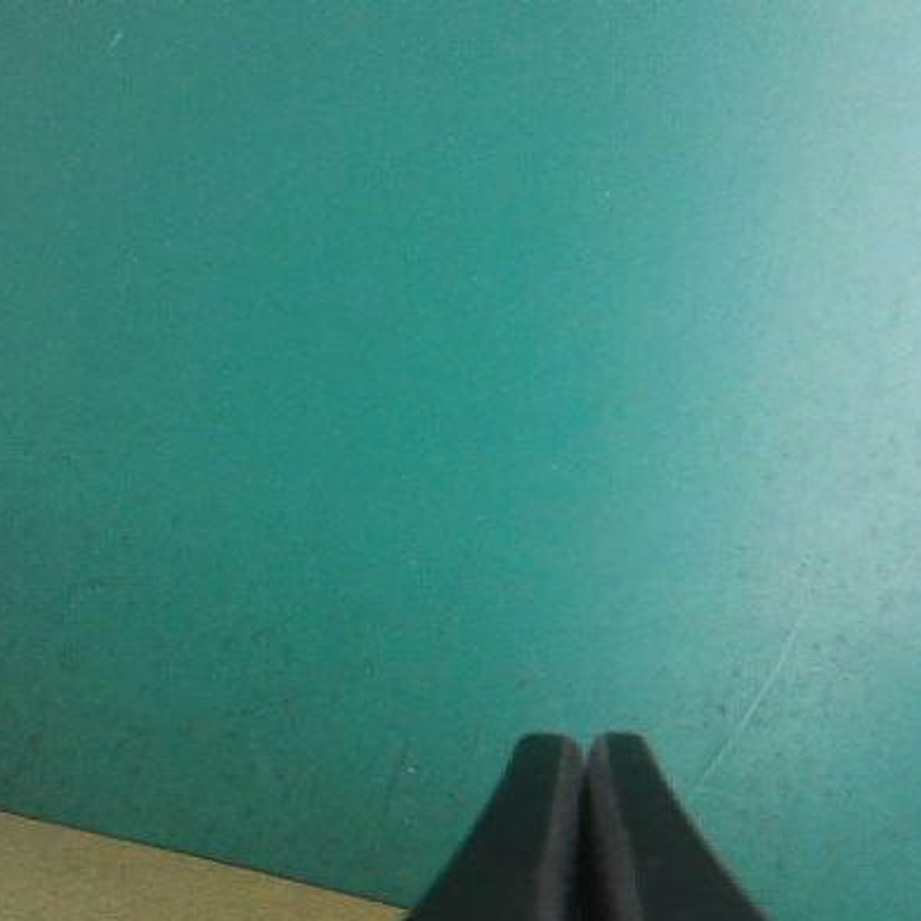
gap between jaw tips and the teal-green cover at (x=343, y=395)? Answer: roughly 23.1 cm
